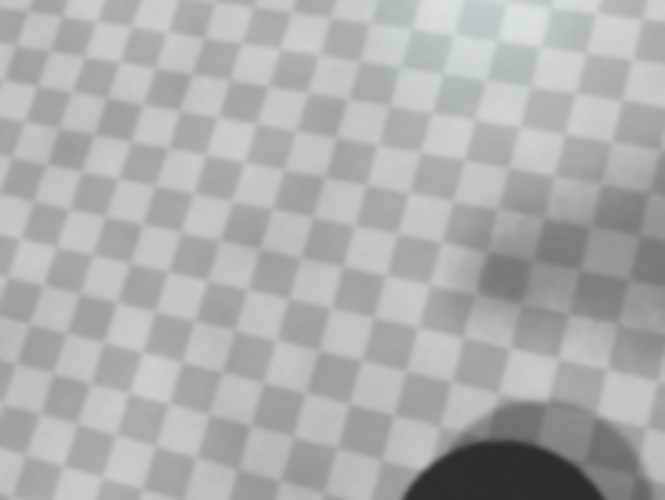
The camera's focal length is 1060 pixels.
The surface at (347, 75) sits 12.0 inches from the camera.
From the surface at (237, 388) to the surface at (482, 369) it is 2.5 inches.
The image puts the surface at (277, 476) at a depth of 10.5 inches.
